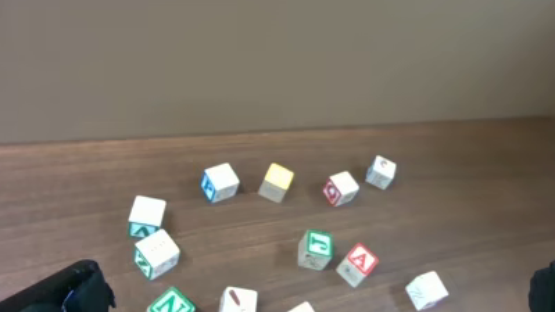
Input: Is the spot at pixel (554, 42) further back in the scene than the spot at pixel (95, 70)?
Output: Yes.
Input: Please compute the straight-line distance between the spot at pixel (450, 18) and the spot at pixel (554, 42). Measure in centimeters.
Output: 25.7
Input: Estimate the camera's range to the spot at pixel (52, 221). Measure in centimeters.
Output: 46.5
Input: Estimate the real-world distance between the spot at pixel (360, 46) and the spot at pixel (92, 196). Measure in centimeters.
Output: 35.0
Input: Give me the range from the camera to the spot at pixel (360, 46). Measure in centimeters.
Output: 55.3
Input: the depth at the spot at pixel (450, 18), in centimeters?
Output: 56.2
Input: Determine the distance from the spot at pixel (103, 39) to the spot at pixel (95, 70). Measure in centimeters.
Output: 3.9
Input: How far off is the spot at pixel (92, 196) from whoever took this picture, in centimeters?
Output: 49.4
